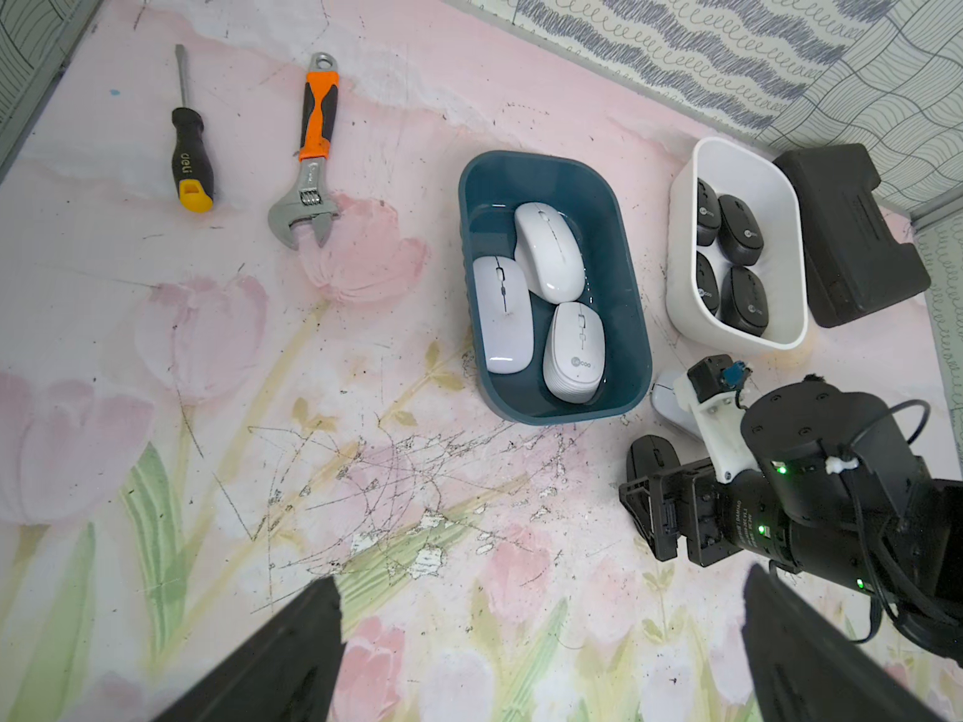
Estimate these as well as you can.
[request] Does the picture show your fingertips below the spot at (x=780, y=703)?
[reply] No.
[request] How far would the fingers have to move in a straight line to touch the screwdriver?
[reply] I'd put it at 42.0 cm.
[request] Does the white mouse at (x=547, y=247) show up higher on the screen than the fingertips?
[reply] Yes.
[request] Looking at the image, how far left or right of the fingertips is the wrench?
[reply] My estimate is 21.1 cm to the left.
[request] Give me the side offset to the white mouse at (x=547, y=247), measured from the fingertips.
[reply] I'd say 0.3 cm to the right.
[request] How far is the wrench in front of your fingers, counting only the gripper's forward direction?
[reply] I'd say 32.9 cm.
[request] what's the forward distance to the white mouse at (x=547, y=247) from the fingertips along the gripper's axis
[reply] Around 36.7 cm to go.
